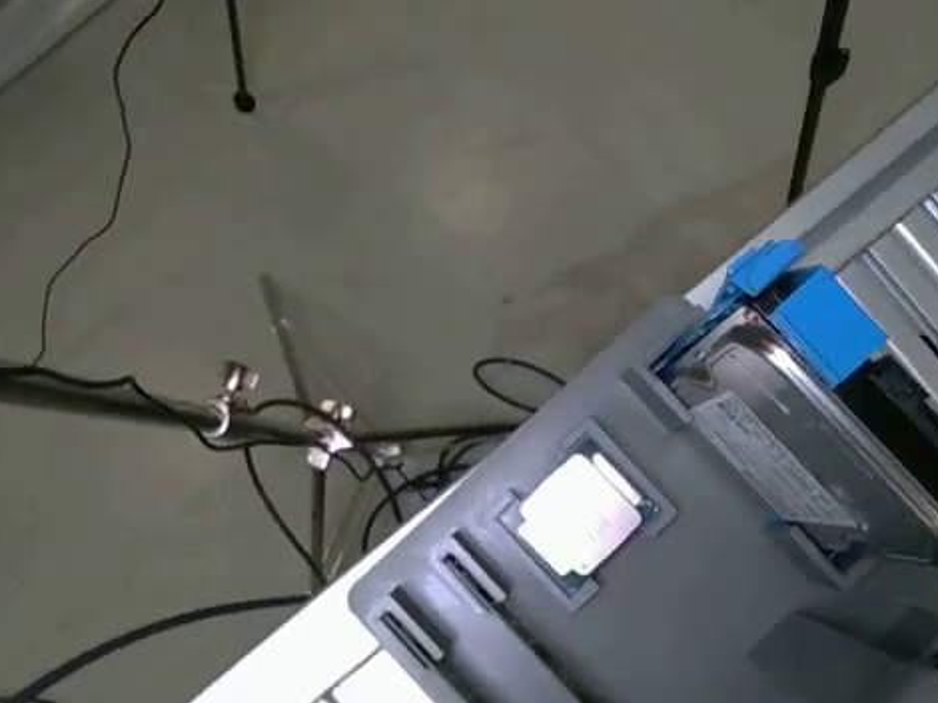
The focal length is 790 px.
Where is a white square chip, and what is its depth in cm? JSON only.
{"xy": [581, 516], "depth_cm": 34.1}
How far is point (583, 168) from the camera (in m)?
1.26
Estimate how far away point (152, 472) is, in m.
1.23
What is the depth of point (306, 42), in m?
1.27
